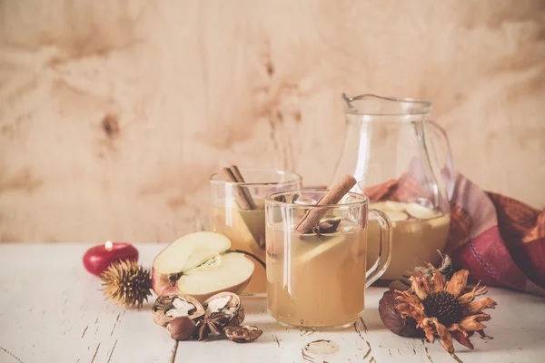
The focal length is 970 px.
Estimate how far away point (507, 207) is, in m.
0.972
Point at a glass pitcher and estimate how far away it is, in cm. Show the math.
Location: (401, 176)
Endpoints: (379, 96), (422, 263)
Apparent size = √((422 − 379)² + (263 − 96)²) = 172 px
Real size ≈ 15.9 cm
Depth = focal length × real size ÷ apparent size = 970 × 15.9 ÷ 172 = 89.7 cm
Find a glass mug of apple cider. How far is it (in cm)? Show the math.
Location: (320, 259)
Endpoints: (312, 328), (327, 191)
Apparent size = √((327 − 312)² + (328 − 191)²) = 138 px
Real size ≈ 10.9 cm
Depth = focal length × real size ÷ apparent size = 970 × 10.9 ÷ 138 = 76.6 cm
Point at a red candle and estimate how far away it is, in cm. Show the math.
Location: (107, 256)
Endpoints: (84, 263), (134, 248)
Apparent size = √((134 − 84)² + (263 − 248)²) = 52 px
Real size ≈ 5.2 cm
Depth = focal length × real size ÷ apparent size = 970 × 5.2 ÷ 52 = 97.0 cm
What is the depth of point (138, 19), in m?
1.110
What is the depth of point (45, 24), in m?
1.115
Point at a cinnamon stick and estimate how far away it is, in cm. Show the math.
Location: (325, 200)
Endpoints: (299, 231), (352, 177)
Apparent size = √((352 − 299)² + (231 − 177)²) = 76 px
Real size ≈ 6.2 cm
Depth = focal length × real size ÷ apparent size = 970 × 6.2 ÷ 76 = 79.1 cm
